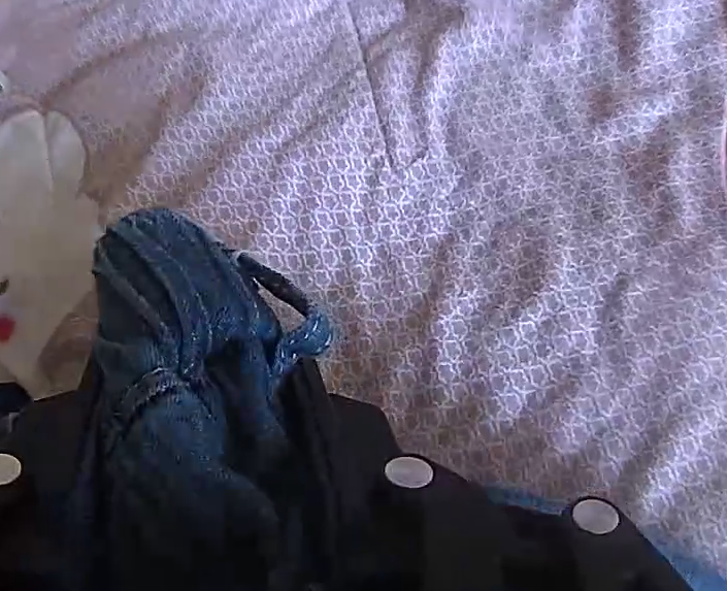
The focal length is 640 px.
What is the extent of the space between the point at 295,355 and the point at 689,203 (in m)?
0.110

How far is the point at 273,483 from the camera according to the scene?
0.103 m

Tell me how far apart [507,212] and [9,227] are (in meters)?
0.167

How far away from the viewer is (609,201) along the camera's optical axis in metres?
0.158

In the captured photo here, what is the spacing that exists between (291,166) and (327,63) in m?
0.041

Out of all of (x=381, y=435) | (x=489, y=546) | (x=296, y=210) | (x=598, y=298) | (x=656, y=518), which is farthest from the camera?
(x=296, y=210)

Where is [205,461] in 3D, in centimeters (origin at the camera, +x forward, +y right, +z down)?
(9.8, -2.4, 2.7)

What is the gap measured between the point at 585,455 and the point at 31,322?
0.164m

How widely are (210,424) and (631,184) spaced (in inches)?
4.84

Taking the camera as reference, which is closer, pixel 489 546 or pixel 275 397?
pixel 489 546

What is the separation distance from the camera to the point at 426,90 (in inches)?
7.23

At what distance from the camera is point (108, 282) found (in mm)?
119

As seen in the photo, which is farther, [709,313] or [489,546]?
[709,313]

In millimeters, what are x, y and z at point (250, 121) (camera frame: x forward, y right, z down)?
(188, -34, -54)

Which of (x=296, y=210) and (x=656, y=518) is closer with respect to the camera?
(x=656, y=518)

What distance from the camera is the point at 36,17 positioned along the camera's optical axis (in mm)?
232

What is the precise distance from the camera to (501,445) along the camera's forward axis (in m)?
0.140

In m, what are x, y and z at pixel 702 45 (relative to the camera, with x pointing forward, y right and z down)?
(0.164, 0.109, -0.068)

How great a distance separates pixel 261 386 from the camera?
0.368 feet

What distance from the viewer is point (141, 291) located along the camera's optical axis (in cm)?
11.6

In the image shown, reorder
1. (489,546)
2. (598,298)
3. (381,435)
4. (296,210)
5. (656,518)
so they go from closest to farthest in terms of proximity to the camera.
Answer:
(489,546)
(381,435)
(656,518)
(598,298)
(296,210)

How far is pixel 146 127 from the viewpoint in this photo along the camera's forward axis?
196mm

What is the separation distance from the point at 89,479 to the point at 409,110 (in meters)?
0.138
